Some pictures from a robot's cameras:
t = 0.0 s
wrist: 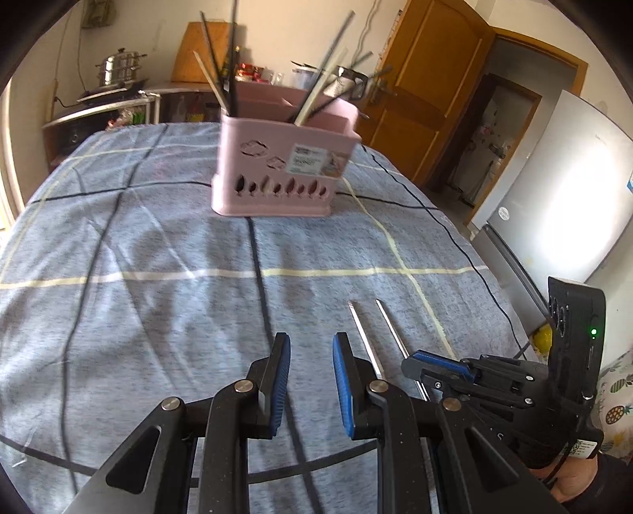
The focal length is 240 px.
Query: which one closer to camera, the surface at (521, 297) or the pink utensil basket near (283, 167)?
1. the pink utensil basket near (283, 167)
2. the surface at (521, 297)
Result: 1
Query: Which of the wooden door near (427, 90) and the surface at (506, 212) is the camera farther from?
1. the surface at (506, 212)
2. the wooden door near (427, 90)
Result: 2
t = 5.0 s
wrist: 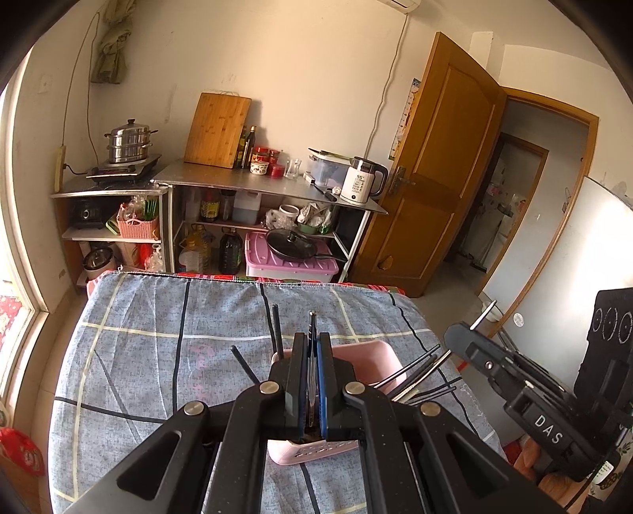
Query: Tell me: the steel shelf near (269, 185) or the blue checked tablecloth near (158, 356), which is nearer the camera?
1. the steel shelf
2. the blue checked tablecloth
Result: 2
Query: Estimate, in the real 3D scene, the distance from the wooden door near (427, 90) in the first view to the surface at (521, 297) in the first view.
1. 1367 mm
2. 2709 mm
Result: 1
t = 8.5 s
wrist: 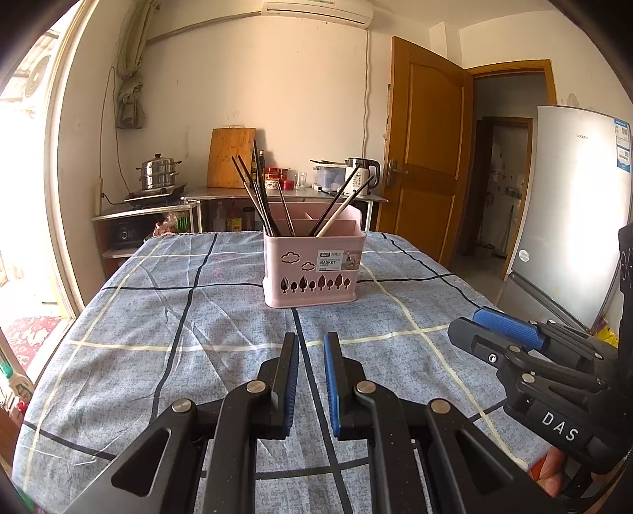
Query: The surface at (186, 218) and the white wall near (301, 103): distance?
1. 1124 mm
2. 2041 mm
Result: 1
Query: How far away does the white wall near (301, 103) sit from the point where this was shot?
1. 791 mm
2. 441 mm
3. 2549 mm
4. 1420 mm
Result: 4
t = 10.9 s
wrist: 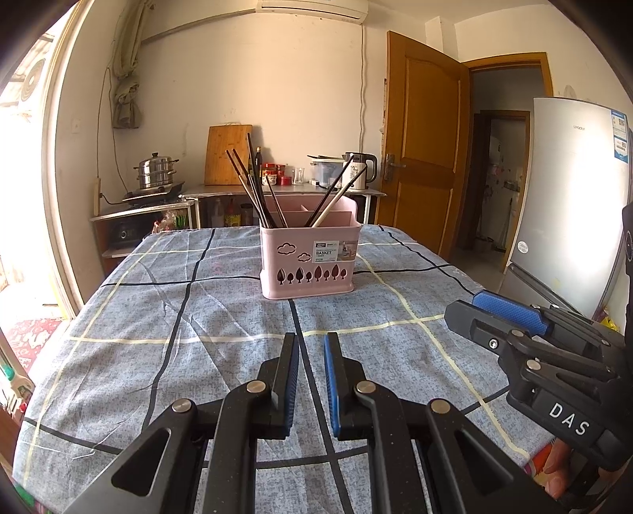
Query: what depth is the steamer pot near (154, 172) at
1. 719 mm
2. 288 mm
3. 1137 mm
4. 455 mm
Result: 3
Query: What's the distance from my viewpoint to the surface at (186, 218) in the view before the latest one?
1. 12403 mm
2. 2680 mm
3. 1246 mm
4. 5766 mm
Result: 3
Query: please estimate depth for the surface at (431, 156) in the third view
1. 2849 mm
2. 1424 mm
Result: 2
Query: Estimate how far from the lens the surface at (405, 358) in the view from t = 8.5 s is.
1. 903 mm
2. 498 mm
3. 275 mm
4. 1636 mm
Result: 3
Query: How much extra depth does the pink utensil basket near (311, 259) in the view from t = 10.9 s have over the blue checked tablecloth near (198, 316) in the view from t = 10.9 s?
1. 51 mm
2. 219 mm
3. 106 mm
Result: 1
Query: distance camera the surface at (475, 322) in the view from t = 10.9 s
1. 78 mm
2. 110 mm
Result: 2
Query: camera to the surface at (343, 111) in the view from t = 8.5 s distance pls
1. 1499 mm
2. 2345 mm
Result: 1
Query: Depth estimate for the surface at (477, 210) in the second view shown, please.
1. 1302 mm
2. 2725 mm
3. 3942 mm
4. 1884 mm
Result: 2
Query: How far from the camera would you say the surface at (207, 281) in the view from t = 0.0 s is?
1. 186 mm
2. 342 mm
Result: 1
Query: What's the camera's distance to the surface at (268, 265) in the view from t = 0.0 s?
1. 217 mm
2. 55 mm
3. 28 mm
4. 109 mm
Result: 1
